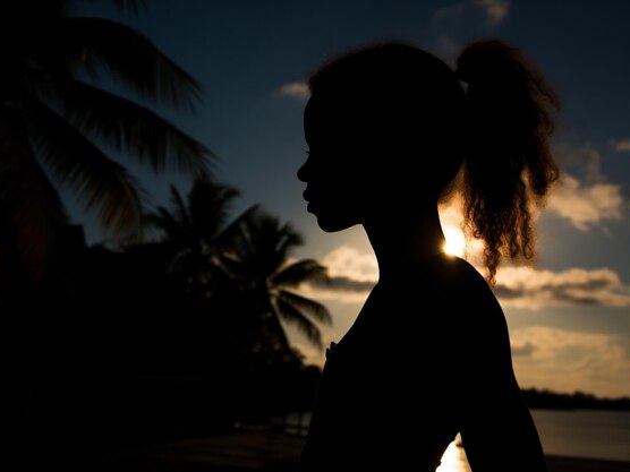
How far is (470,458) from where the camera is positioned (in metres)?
0.60

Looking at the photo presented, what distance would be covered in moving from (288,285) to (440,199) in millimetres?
20567

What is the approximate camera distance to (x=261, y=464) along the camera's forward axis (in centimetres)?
724

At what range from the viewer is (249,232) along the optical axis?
21425 millimetres

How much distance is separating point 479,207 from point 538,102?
0.17 m

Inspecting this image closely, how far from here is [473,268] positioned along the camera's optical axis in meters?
0.67

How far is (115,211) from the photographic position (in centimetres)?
784

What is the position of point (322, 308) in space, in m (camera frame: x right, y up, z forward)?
(0.26, -2.53, 21.42)

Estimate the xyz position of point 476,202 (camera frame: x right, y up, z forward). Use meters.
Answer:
(0.23, 0.05, 0.89)

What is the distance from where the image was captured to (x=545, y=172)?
88cm

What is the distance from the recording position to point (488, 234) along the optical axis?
91 centimetres

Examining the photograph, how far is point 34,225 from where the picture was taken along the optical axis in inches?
265

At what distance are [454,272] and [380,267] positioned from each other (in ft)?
0.54

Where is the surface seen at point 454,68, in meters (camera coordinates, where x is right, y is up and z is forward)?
(0.20, 0.24, 0.87)

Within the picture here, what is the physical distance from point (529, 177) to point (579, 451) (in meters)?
45.1

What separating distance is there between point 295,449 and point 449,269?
922cm

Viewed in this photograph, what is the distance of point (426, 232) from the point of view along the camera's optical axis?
0.78 meters

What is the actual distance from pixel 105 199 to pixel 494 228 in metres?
7.42
